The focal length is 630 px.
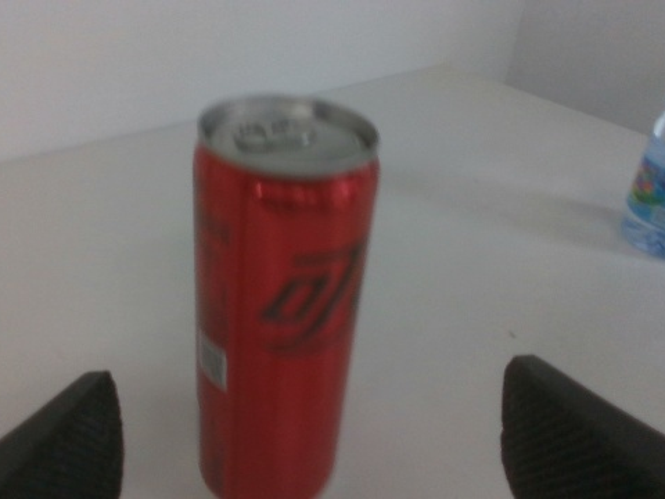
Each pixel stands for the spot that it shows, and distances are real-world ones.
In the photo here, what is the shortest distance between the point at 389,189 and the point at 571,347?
20.6cm

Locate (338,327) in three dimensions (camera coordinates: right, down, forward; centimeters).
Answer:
(0.2, 2.7, 21.5)

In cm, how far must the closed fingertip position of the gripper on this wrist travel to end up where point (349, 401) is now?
19.0

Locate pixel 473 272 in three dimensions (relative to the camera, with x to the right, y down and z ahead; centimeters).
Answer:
(9.2, 1.5, 41.8)

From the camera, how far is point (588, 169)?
591 millimetres

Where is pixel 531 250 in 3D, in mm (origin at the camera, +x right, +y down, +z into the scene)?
(139, 0, 451)

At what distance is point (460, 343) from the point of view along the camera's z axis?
352mm

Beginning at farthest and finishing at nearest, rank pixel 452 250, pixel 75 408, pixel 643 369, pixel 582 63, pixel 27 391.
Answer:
pixel 582 63 > pixel 452 250 > pixel 643 369 > pixel 27 391 > pixel 75 408

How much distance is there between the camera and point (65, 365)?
0.305m

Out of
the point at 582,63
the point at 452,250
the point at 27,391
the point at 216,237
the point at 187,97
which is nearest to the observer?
the point at 216,237

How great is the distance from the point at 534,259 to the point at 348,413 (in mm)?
205

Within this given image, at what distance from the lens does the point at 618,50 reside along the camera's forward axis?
2.504 feet

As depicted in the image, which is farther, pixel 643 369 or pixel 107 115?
pixel 107 115

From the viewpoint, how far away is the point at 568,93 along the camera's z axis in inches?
32.34

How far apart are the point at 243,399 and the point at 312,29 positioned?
45.9 cm

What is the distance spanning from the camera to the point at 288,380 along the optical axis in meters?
0.212

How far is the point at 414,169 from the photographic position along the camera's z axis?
0.556 m

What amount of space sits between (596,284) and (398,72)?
14.84 inches

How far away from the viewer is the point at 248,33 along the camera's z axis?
547mm

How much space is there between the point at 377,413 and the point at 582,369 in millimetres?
120

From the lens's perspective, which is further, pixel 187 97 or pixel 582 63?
pixel 582 63

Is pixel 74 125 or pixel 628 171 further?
pixel 628 171

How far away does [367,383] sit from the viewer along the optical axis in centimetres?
31.7

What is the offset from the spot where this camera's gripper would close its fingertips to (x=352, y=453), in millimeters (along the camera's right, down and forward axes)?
(12, 58, 157)

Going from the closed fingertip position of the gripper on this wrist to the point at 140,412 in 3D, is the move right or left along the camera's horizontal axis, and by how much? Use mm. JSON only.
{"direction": "left", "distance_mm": 85}

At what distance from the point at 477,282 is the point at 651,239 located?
0.371ft

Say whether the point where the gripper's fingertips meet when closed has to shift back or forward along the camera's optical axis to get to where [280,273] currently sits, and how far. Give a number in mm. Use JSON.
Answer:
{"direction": "forward", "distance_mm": 65}
